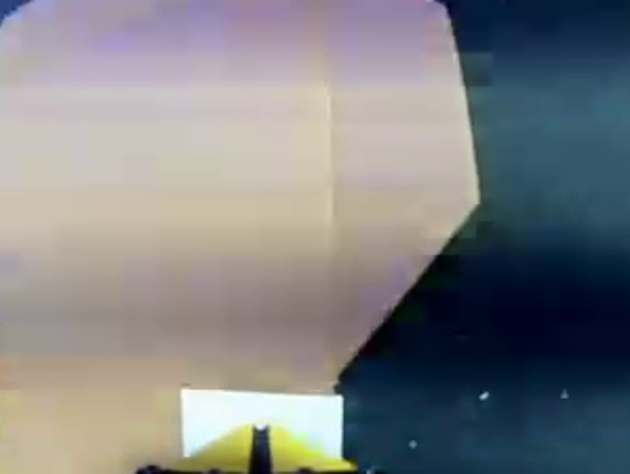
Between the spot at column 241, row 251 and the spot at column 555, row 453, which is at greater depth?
spot at column 241, row 251
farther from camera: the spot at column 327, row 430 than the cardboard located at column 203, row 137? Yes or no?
no
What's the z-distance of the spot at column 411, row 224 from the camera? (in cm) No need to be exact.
10
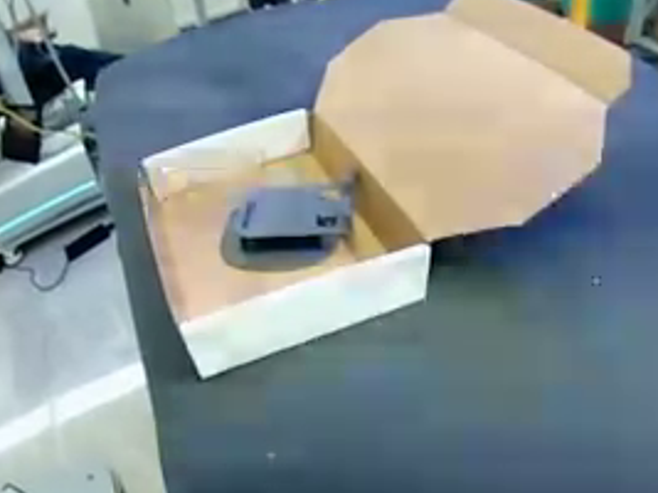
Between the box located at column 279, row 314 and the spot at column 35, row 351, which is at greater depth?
spot at column 35, row 351
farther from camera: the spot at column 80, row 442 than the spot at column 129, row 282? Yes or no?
yes
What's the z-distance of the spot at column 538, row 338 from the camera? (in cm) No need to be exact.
28
